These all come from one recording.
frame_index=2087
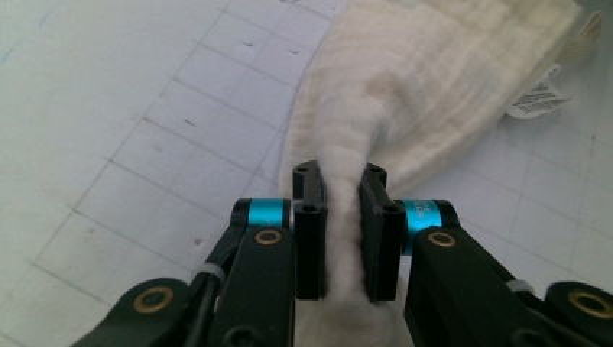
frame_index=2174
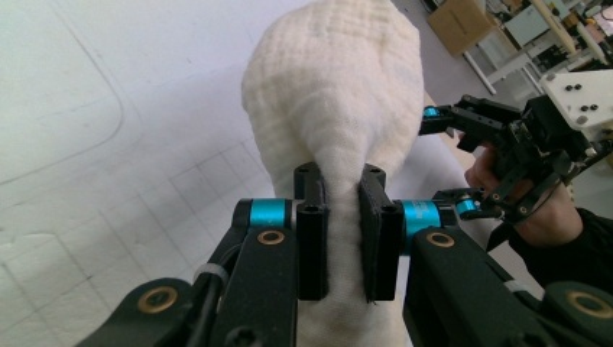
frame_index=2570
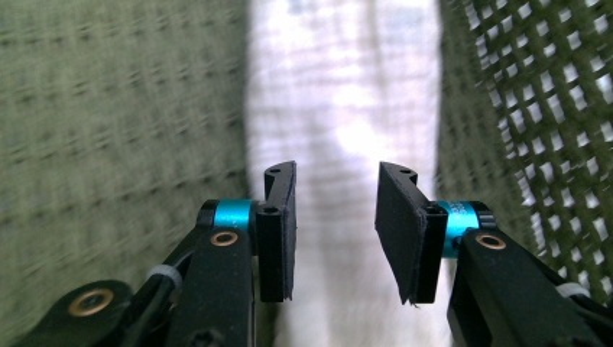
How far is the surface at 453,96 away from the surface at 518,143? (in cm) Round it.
approximately 4 cm

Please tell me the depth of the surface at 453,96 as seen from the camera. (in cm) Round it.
approximately 16 cm

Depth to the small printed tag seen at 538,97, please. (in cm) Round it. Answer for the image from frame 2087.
approximately 12 cm

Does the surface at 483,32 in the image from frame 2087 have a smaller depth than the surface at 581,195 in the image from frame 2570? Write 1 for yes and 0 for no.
1

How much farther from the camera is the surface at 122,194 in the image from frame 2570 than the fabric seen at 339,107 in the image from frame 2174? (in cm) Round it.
3 cm

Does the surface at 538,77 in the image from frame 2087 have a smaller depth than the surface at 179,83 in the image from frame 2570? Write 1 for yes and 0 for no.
1

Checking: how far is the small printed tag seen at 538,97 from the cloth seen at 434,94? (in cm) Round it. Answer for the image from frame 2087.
approximately 6 cm

